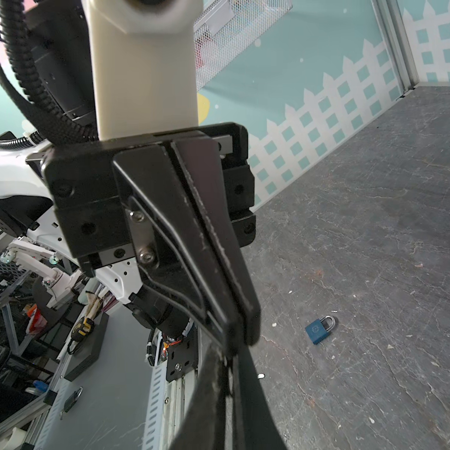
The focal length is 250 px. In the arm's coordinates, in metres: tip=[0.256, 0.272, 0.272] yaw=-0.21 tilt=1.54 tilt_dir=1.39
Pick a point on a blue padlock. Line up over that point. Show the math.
Blue padlock: at (320, 329)
Where the gripper would land: (225, 359)
Offset right in the picture ≈ -0.012 m, ignoring height (the point only appears right of the landing spot because of the viewpoint)
Offset up in the picture ≈ 0.175 m
Picture right, in the arm's axes = (cos(yaw), sin(yaw)) = (cos(-0.21), sin(-0.21)) = (0.978, -0.208)
Picture up, in the arm's axes = (-sin(yaw), cos(yaw)) = (0.208, 0.978)
Move = offset right × picture right + offset up × picture up = -0.012 × (0.978, -0.208) + 0.175 × (0.208, 0.978) = (0.025, 0.174) m
Target = tip + move = (0.256, 0.272) + (0.025, 0.174) = (0.281, 0.446) m
Length of the move = √(0.025² + 0.174²) = 0.176 m
Lined up before moving (within 0.02 m)? 0.176 ≥ 0.02, so no
